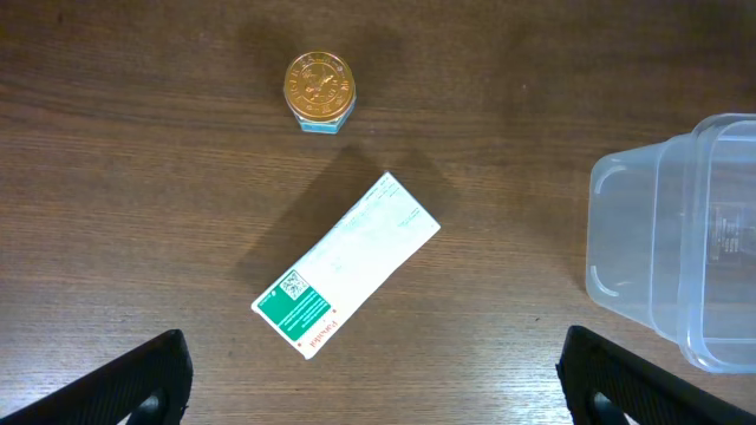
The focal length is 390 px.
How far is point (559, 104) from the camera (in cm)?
28.8
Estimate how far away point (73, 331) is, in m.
0.25
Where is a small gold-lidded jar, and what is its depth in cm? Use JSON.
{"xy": [319, 83], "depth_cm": 21.7}
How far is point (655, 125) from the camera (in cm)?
29.7
